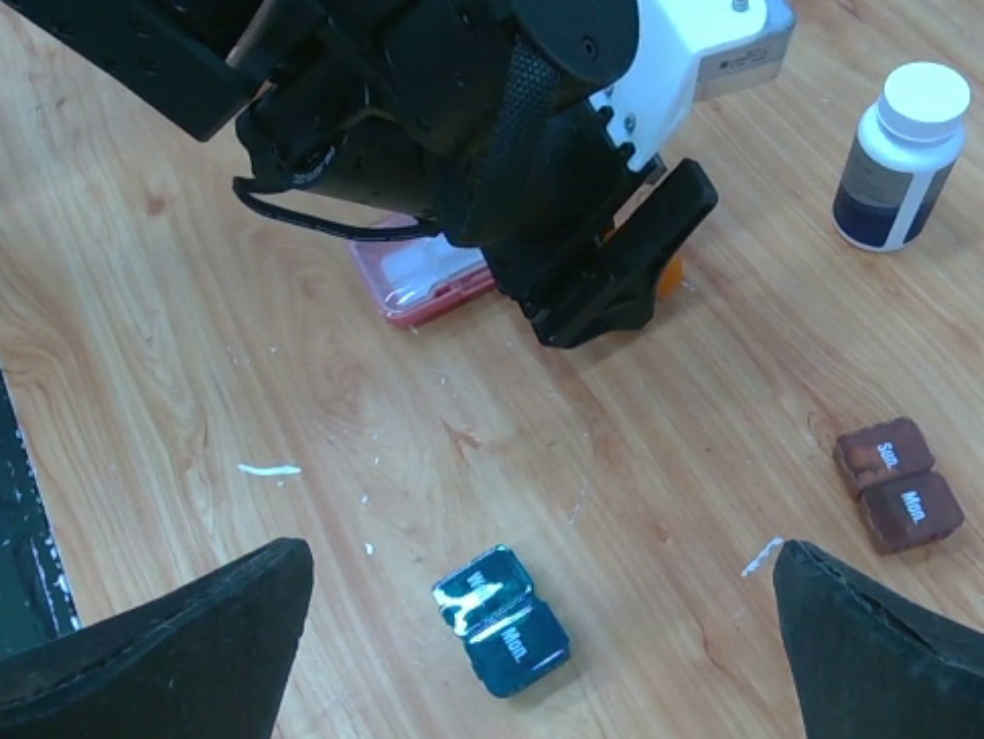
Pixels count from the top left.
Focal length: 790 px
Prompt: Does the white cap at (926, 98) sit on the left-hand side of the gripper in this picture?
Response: Nope.

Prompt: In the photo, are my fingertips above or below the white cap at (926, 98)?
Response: Below.

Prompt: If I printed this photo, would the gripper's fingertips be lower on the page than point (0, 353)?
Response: Yep.

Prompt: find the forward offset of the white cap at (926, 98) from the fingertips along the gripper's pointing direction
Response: 27.9 cm.

